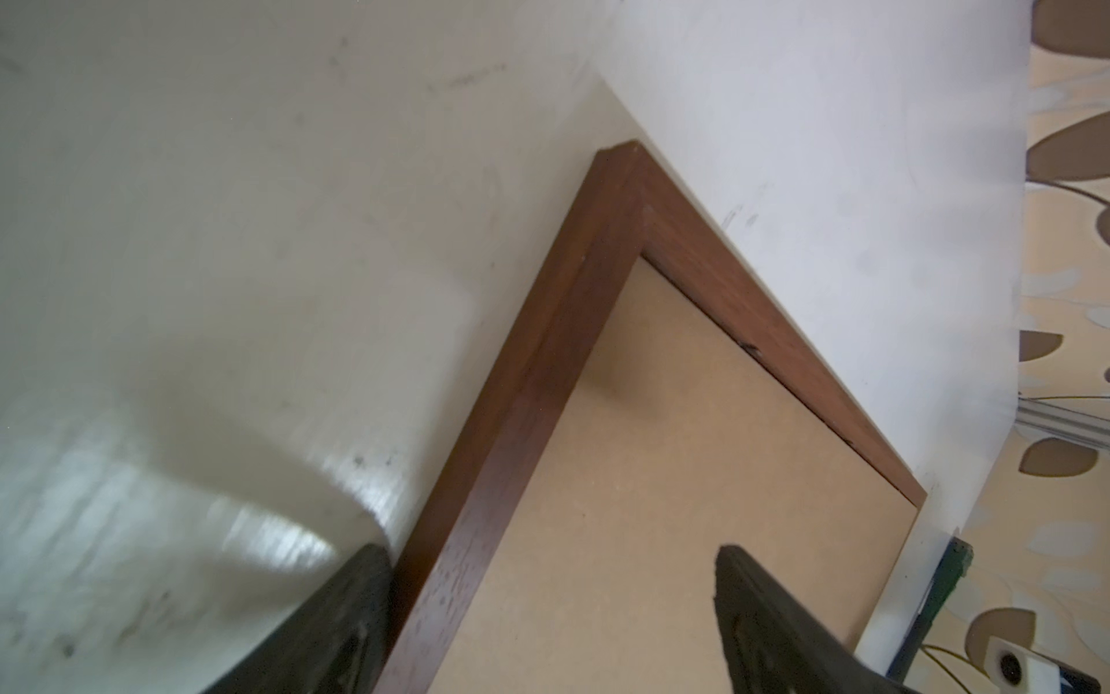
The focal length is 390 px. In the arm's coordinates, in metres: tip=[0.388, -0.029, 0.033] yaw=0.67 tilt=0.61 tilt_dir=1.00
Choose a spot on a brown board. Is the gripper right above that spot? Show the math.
Brown board: pixel (633, 218)
Where the gripper would land: (512, 522)
Offset right in the picture ~ 0.031 m
Offset up in the picture ~ 0.076 m
Picture right, in the arm's axes = (cos(yaw), sin(yaw)) = (cos(0.67), sin(0.67)) = (0.784, 0.621)
Picture up, in the arm's axes = (-sin(yaw), cos(yaw)) = (-0.621, 0.784)
Move = offset right * picture right + offset up * picture up = 0.031 * (0.784, 0.621) + 0.076 * (-0.621, 0.784) = (-0.023, 0.079) m
Target = tip + move = (0.388, -0.029) + (-0.023, 0.079) = (0.365, 0.050) m
Length of the move = sqrt((-0.023)**2 + 0.079**2) = 0.082 m
Lined up (within 0.02 m)? 0.082 >= 0.02, so no
